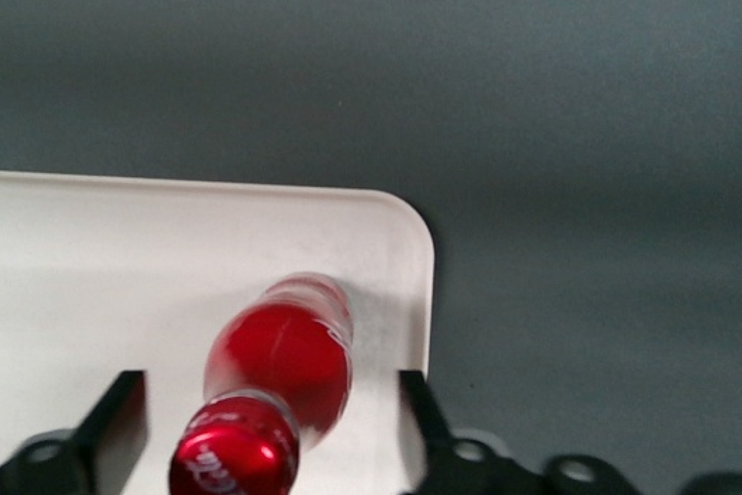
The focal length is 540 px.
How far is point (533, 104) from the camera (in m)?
0.298
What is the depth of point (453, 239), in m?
0.298
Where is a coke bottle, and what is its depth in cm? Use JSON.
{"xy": [278, 373], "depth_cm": 15.9}
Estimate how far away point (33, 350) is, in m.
0.308
